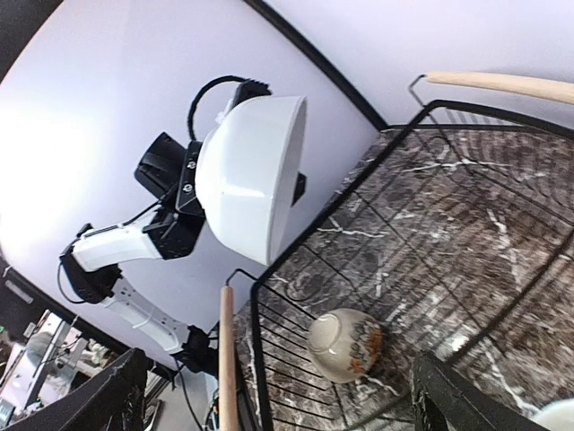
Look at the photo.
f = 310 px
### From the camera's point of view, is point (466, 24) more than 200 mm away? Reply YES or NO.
YES

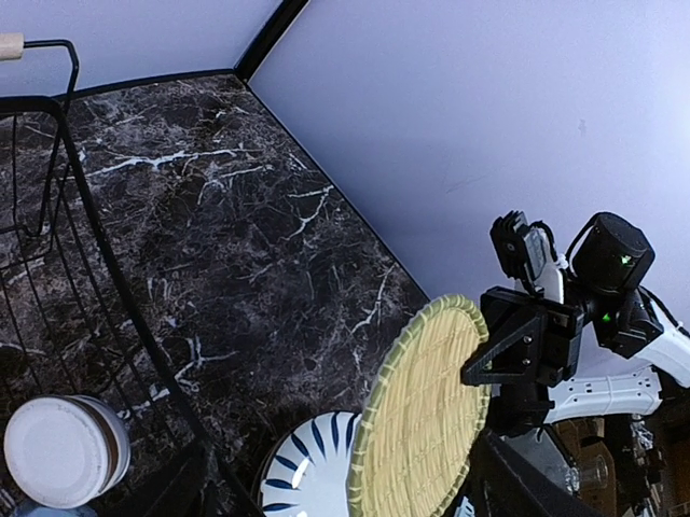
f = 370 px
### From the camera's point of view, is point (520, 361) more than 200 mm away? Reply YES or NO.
YES

